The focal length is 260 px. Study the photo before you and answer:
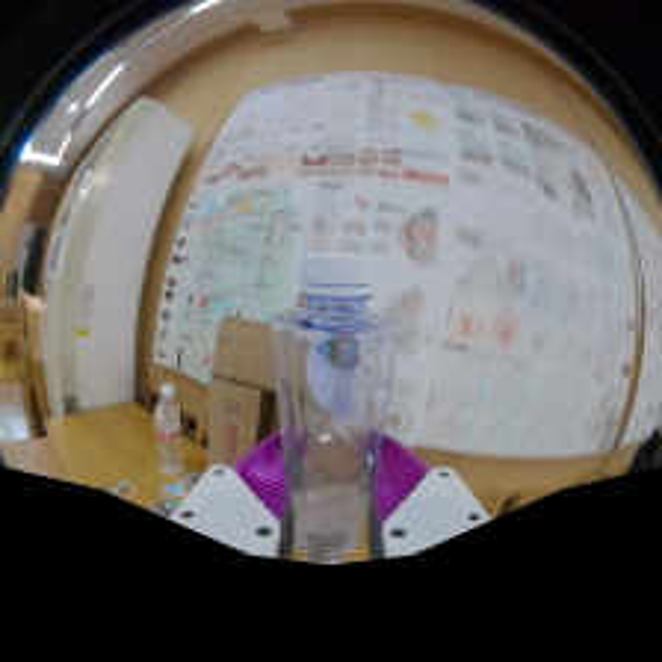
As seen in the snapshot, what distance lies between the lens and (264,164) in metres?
0.657

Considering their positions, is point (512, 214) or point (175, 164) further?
point (175, 164)

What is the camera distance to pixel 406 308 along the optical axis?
547 mm

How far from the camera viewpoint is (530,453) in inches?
17.69

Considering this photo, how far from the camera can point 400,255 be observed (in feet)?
1.815

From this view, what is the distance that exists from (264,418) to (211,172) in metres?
0.821

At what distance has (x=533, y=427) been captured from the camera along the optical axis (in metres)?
0.453

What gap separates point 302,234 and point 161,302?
1.791 feet

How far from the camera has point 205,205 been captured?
2.322 feet

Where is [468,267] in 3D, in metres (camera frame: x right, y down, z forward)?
(0.308, -0.141, 0.512)

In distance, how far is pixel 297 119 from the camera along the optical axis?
0.636 meters

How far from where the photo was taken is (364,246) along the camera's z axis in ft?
1.889

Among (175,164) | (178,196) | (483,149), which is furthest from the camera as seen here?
(178,196)

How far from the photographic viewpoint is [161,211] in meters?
0.697

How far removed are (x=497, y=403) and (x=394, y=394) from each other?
252mm

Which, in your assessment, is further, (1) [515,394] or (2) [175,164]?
(2) [175,164]

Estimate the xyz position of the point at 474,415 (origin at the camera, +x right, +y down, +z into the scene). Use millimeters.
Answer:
(325, 194, 500)

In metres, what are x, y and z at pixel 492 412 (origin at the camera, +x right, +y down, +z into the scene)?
(0.370, 0.189, 0.489)

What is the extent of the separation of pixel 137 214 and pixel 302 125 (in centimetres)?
61.3

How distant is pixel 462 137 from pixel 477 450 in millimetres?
841

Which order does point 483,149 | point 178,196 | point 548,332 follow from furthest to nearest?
point 178,196
point 483,149
point 548,332

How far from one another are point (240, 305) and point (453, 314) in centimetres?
52.7

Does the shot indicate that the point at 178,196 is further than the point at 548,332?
Yes
